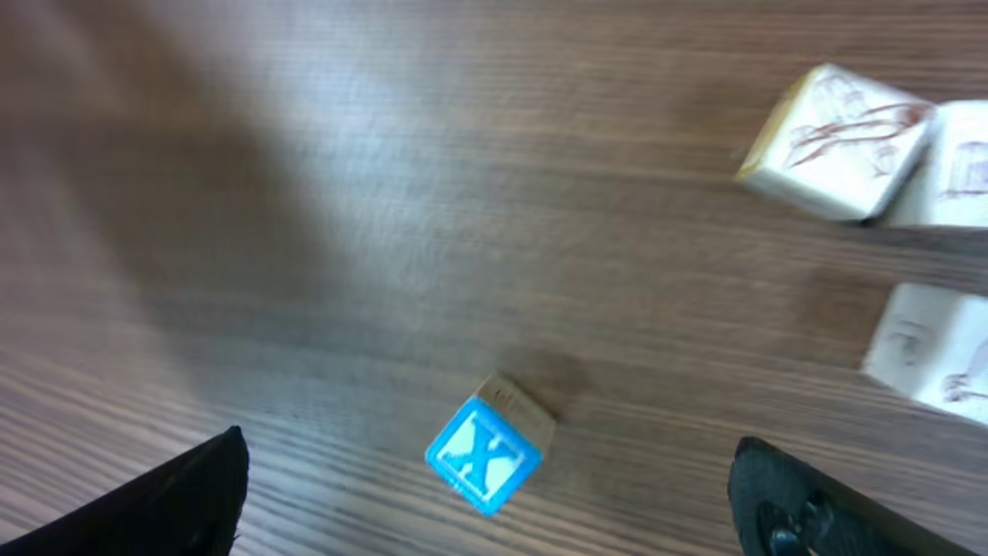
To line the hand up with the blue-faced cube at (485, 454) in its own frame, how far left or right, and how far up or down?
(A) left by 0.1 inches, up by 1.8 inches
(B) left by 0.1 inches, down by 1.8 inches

B

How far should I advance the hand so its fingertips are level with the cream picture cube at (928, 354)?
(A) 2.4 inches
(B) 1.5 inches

B

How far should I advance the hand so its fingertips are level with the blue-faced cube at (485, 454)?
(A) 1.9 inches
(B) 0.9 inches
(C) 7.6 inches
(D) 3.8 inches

A

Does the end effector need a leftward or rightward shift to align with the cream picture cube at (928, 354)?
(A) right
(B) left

A

